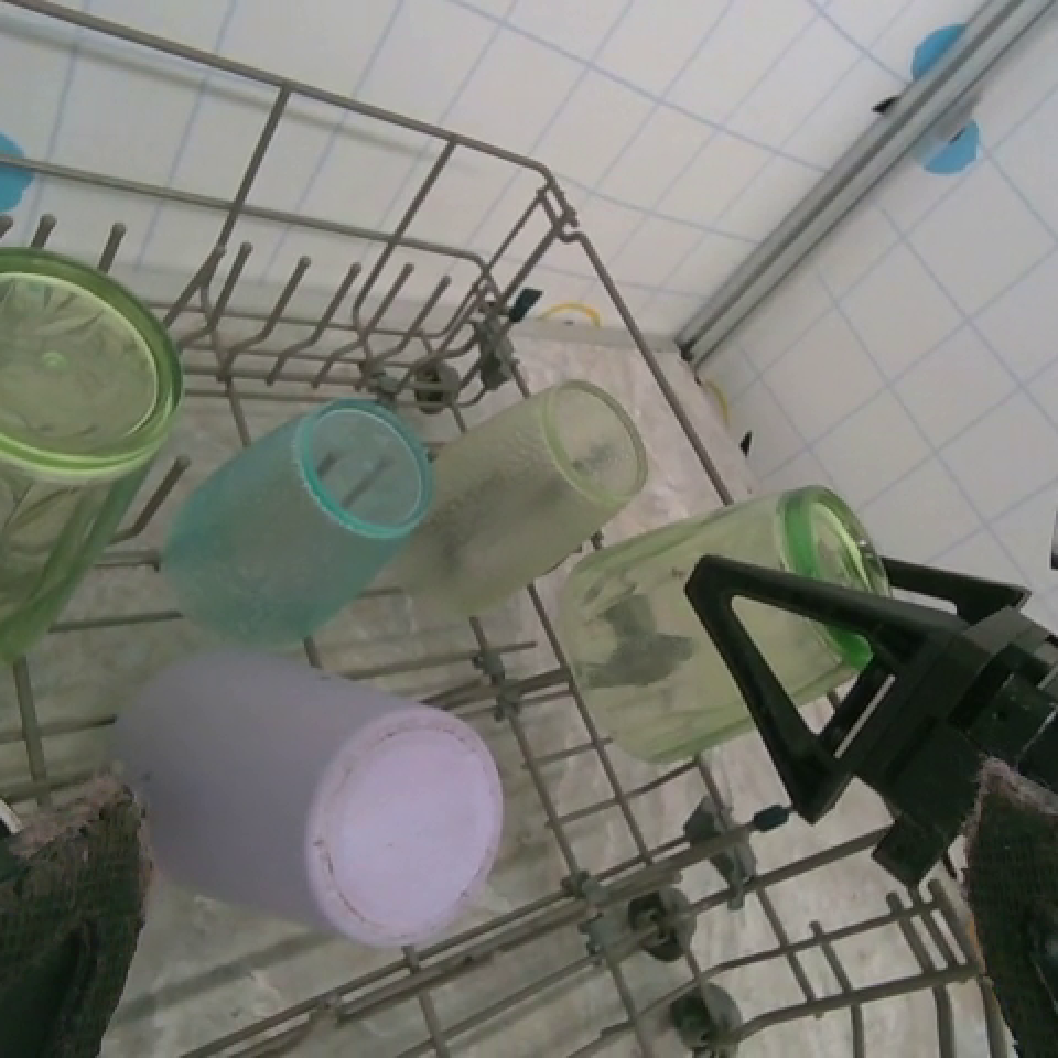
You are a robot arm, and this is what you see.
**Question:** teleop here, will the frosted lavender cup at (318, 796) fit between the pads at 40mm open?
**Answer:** No.

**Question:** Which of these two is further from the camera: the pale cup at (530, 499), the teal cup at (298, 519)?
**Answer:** The pale cup.

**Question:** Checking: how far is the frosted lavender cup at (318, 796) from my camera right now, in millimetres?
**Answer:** About 209mm.

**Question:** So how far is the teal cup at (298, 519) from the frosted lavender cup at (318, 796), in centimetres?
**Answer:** About 11.0cm.

